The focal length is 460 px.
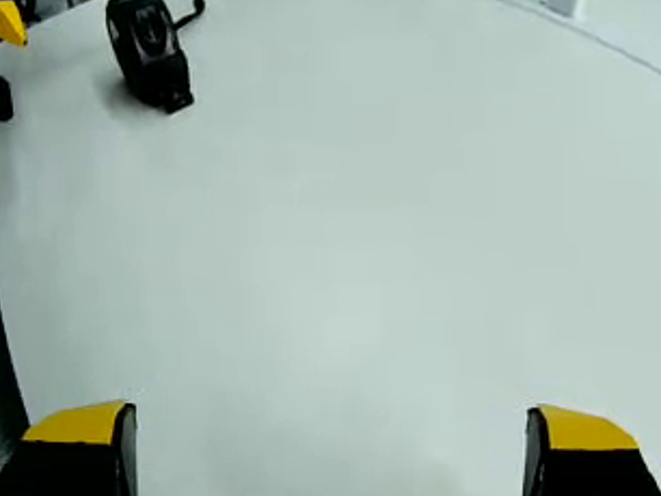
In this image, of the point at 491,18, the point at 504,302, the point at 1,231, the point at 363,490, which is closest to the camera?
the point at 363,490

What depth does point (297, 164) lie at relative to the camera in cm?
27.5

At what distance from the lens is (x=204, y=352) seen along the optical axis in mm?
197

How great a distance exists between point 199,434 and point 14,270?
15.6 cm

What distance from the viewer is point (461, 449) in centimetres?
16.5

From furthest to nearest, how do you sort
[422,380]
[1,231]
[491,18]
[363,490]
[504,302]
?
1. [491,18]
2. [1,231]
3. [504,302]
4. [422,380]
5. [363,490]

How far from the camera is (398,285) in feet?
0.71

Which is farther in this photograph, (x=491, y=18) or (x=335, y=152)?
(x=491, y=18)

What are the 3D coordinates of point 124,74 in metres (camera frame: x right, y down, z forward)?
(-0.174, -0.140, 0.334)

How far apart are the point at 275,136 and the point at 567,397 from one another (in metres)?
0.23

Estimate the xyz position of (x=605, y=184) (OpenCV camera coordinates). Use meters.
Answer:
(0.178, -0.036, 0.255)

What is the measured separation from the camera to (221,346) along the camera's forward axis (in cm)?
19.9

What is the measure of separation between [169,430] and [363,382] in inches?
3.30

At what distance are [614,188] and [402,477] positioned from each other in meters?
0.22

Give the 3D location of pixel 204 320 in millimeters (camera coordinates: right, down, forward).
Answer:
(-59, 35, 207)

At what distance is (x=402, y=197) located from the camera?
9.99 inches

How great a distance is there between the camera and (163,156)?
0.938 feet

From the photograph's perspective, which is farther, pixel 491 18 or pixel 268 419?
pixel 491 18

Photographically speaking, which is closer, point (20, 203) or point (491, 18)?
point (20, 203)

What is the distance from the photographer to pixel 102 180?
0.28 meters

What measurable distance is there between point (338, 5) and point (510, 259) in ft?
1.16

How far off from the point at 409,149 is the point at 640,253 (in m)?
0.16

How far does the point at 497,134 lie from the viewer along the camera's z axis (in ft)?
0.95
